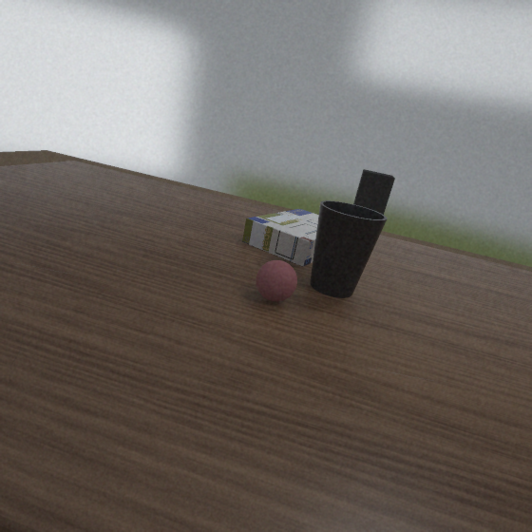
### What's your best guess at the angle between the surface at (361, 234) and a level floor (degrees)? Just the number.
83

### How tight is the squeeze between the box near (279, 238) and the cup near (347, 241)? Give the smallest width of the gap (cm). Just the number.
2.8

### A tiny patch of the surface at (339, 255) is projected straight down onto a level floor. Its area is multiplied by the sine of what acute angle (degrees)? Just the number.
7

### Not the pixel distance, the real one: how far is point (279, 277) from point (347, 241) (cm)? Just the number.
8.1

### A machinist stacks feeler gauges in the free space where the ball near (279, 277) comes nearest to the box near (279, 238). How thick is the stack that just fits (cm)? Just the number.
9.1

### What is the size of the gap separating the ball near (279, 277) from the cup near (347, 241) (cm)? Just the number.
4.0

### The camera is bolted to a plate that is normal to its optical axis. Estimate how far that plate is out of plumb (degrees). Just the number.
21

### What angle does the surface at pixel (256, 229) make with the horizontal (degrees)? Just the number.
90

